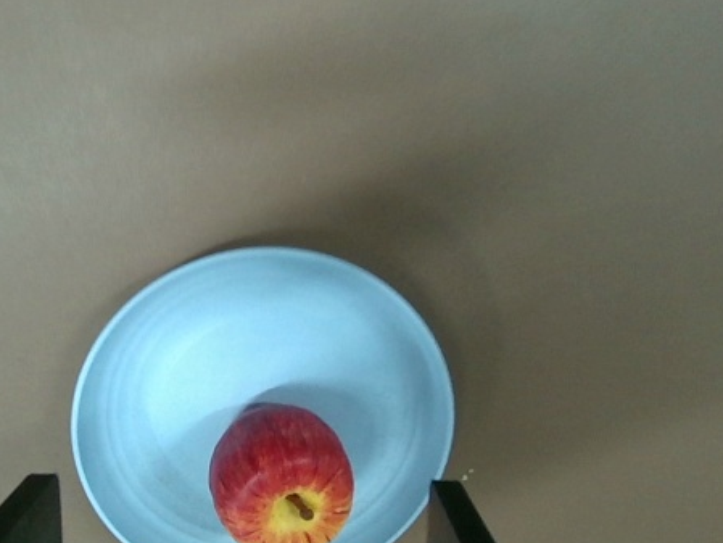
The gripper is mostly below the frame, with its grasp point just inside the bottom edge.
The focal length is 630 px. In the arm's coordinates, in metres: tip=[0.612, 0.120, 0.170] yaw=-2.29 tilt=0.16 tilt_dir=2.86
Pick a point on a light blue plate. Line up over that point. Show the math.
Light blue plate: at (239, 329)
Where the gripper would land: (243, 327)
Offset right in the image ≈ -0.003 m
Offset up in the image ≈ -0.001 m
Image right, in the arm's axes = (cos(yaw), sin(yaw)) = (cos(-2.29), sin(-2.29)) = (-0.659, -0.752)
Image up, in the arm's axes = (-sin(yaw), cos(yaw)) = (0.752, -0.659)
Move = offset right * image right + offset up * image up = -0.003 * (-0.659, -0.752) + (-0.001) * (0.752, -0.659) = (0.001, 0.003) m
New position = tip + move = (0.612, 0.120) + (0.001, 0.003) = (0.613, 0.123) m
Length of the move = sqrt(0.001^2 + 0.003^2) = 0.003 m
Lined up to begin with (within 0.02 m)? 0.003 < 0.02, so yes
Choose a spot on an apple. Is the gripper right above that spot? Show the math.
Apple: at (282, 484)
Where the gripper would land: (243, 327)
Offset right in the image ≈ 0.015 m
Offset up in the image ≈ -0.058 m
Image right, in the arm's axes = (cos(yaw), sin(yaw)) = (cos(-2.29), sin(-2.29)) = (-0.659, -0.752)
Image up, in the arm's axes = (-sin(yaw), cos(yaw)) = (0.752, -0.659)
Move = offset right * image right + offset up * image up = 0.015 * (-0.659, -0.752) + (-0.058) * (0.752, -0.659) = (-0.054, 0.027) m
New position = tip + move = (0.612, 0.120) + (-0.054, 0.027) = (0.558, 0.147) m
Length of the move = sqrt((-0.054)^2 + 0.027^2) = 0.060 m
Lined up (within 0.02 m)? 0.060 >= 0.02, so no
